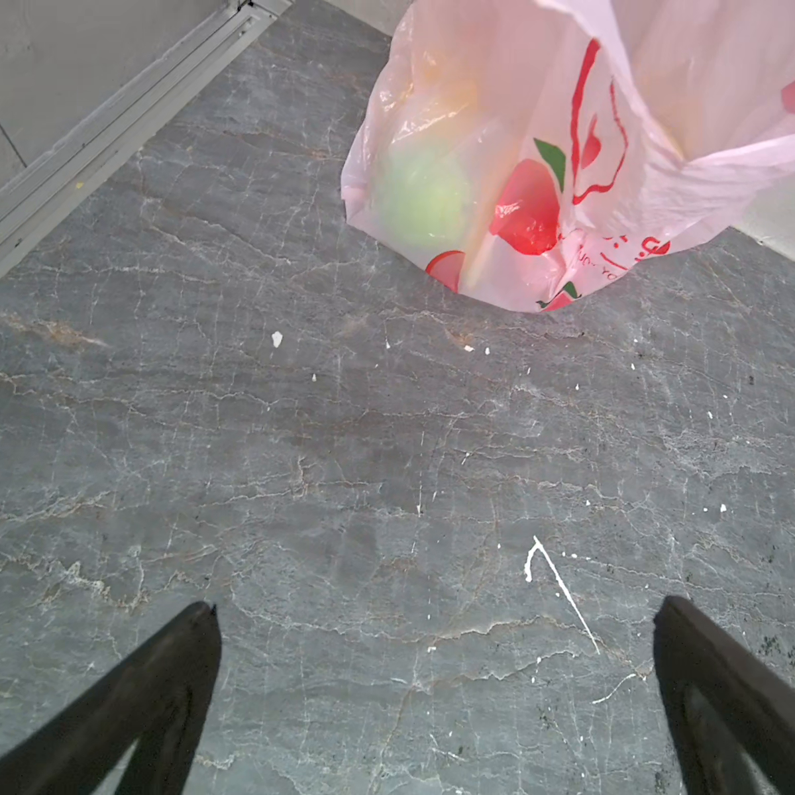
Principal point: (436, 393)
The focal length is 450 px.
Hey, could you tell me where the green ball sits relative to the gripper camera? Give me x, y, z in inches, with the axes defined as x right, y down, z forward.
Answer:
(-0.4, -4.3, 11.3)
